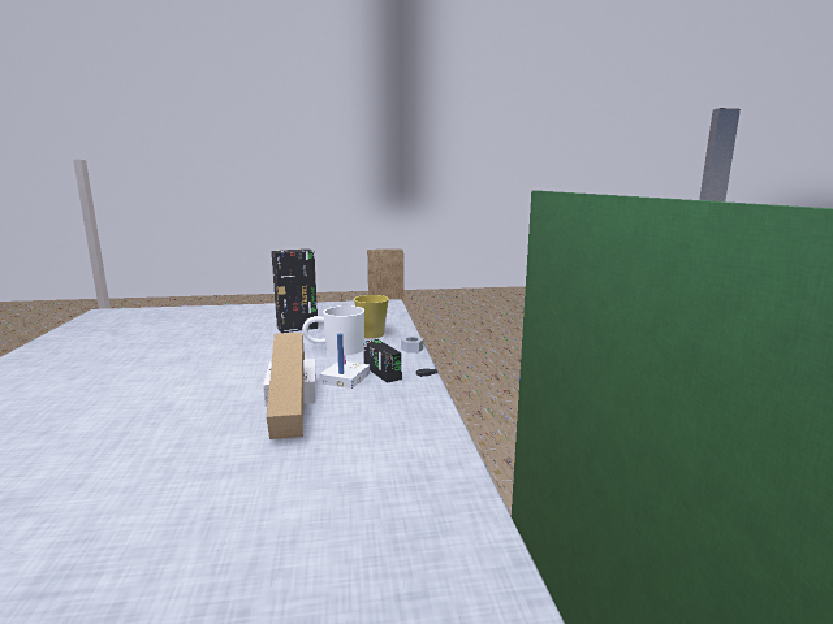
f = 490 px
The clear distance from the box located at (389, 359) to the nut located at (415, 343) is 7.7 centimeters.
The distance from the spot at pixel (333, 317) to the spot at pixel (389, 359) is 17.0 centimeters.
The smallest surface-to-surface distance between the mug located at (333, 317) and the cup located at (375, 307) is 2.5 centimeters.
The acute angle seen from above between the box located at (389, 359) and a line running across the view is 58 deg.
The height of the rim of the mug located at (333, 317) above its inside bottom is 7.2 centimeters.
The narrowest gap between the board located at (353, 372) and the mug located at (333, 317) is 7.0 centimeters.
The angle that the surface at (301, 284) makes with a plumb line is 0 deg.
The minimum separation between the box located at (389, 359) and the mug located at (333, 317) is 6.7 centimeters.
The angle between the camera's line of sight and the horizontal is 15 deg.
